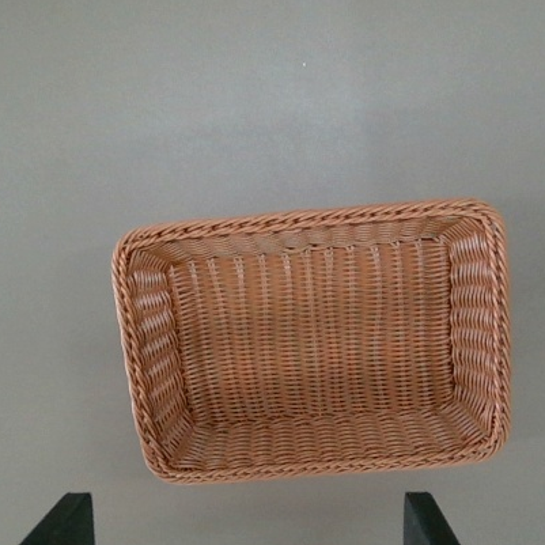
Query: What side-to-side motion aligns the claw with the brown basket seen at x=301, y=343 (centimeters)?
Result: 2.8 centimeters to the right
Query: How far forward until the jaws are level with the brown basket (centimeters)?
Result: About 36.2 centimeters
